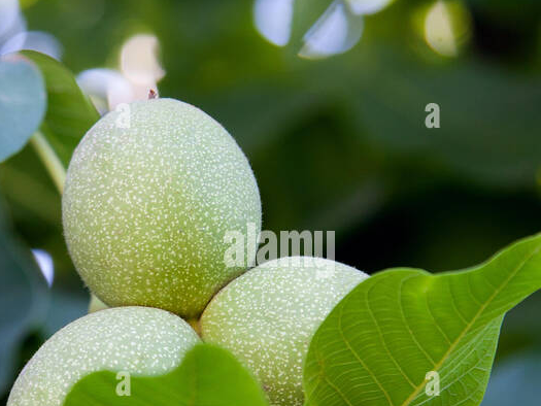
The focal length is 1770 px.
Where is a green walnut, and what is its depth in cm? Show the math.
Location: (160, 207)
Edges: (155, 100), (163, 306)
Apparent size = sqrt((163 - 155)^2 + (306 - 100)^2) = 206 px
True size: about 4.6 cm
Distance = focal length * true size / apparent size = 1770 * 4.6 / 206 = 39.5 cm
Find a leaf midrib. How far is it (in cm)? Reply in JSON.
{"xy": [435, 368], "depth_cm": 36.7}
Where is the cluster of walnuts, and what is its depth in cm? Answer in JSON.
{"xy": [160, 292], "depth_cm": 39.2}
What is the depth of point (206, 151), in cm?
39.7
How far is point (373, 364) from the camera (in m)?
0.36
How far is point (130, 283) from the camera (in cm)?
39.0
